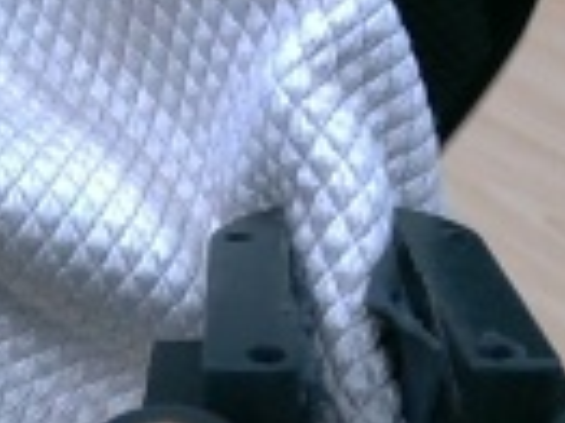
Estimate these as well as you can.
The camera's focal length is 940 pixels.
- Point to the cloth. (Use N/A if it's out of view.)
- [79, 110]
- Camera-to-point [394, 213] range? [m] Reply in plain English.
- I'd say 0.105 m.
